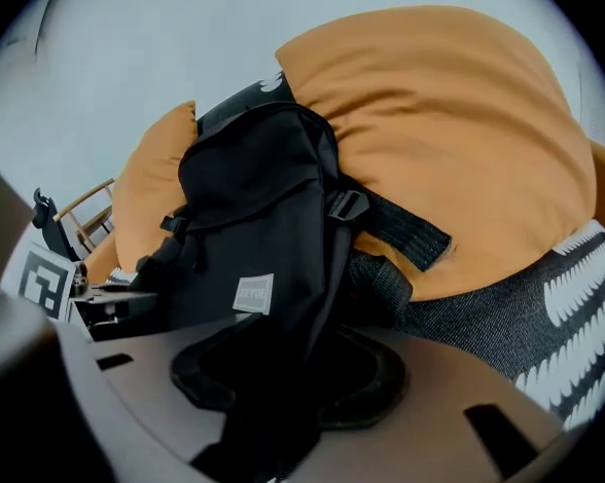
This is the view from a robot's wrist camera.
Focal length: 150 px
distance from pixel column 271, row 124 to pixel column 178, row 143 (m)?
0.263

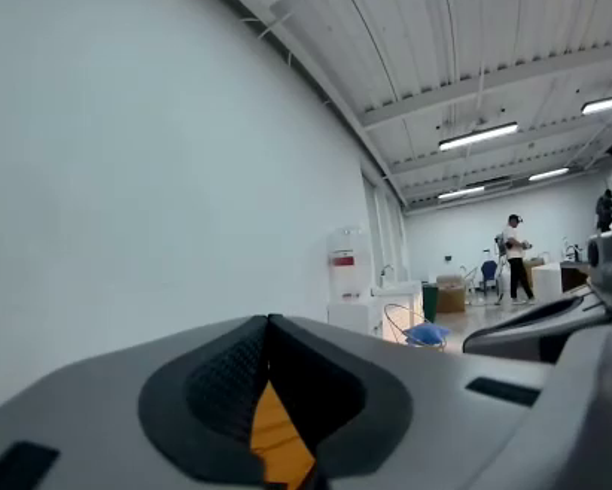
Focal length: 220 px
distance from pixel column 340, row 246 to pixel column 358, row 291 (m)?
0.320

